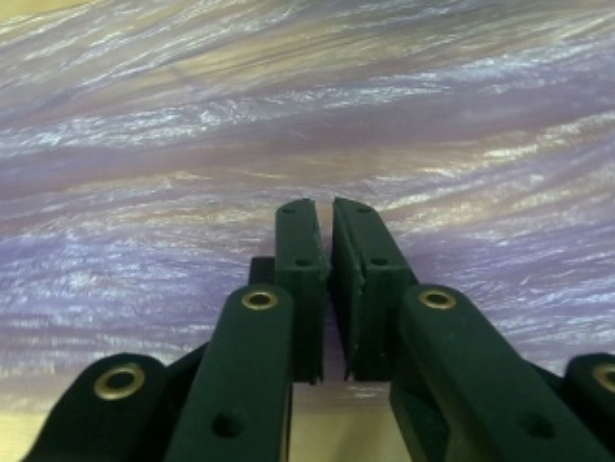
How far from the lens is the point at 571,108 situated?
131 millimetres

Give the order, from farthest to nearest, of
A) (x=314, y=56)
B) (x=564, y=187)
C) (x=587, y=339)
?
(x=314, y=56) > (x=564, y=187) > (x=587, y=339)

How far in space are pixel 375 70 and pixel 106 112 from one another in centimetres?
9.6

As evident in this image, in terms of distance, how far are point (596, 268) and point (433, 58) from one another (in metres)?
0.081

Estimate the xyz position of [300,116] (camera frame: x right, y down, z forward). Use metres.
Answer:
(-0.002, -0.036, 0.130)

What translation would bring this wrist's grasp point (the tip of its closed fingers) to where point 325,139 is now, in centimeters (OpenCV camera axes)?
(0.0, -3.3, 1.0)

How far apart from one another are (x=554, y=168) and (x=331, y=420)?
0.096m

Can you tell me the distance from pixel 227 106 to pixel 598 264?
11.9 centimetres

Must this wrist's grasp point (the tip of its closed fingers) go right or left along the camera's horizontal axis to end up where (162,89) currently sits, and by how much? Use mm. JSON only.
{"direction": "left", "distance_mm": 58}

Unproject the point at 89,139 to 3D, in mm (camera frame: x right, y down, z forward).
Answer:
(-74, -31, 137)

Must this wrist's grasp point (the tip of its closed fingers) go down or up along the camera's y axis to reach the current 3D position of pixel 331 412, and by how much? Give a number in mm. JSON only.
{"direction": "down", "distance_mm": 32}

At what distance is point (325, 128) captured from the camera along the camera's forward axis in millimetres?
126

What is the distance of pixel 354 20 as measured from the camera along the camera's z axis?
15.0 cm

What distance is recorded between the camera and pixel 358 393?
90mm

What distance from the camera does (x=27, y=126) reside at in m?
0.145

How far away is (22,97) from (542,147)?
0.180 m

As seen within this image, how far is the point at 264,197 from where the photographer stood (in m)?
0.118

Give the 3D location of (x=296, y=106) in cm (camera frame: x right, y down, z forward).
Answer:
(-0.4, -4.0, 13.4)

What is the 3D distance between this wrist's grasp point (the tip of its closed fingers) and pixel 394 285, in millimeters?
35

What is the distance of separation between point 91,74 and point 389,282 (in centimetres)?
13.8

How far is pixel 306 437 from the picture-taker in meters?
0.090

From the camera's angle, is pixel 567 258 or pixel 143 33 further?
pixel 143 33

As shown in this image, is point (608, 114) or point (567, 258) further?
point (608, 114)

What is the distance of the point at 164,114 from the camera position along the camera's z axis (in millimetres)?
141

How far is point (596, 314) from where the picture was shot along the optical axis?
95 millimetres

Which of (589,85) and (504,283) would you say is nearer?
(504,283)

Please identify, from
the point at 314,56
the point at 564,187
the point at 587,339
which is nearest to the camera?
the point at 587,339
